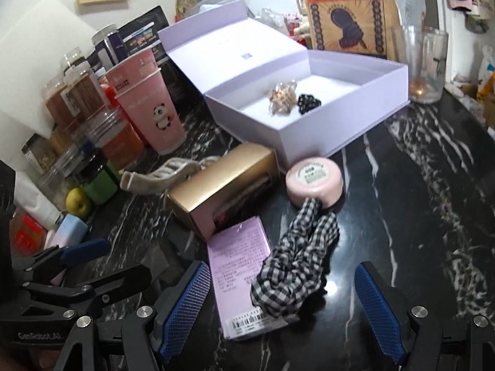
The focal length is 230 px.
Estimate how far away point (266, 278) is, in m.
0.12
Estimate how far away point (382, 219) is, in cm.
17.7
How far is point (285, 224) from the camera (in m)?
0.20
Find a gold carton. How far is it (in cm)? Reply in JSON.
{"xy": [219, 188], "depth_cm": 18.2}
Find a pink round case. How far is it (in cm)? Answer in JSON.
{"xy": [315, 178], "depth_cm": 19.5}
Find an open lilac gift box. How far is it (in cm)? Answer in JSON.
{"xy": [382, 101], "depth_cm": 24.8}
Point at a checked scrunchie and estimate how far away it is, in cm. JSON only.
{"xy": [298, 263], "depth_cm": 13.8}
